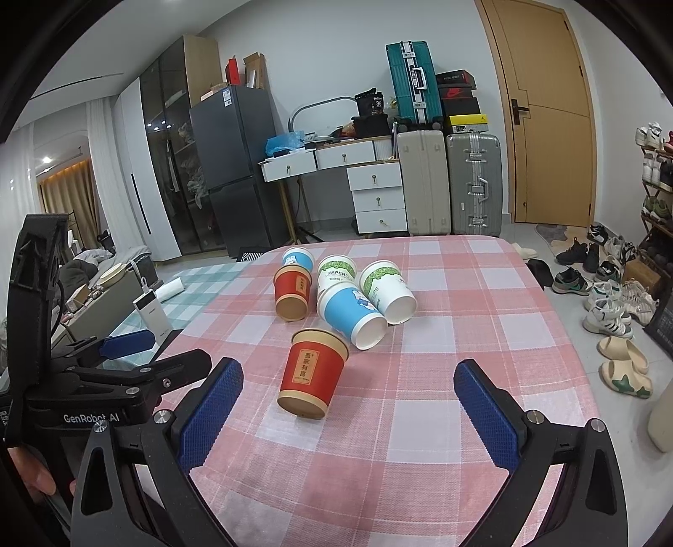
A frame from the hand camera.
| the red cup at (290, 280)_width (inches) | 2.4 |
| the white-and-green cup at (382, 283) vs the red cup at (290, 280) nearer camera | white-and-green cup |
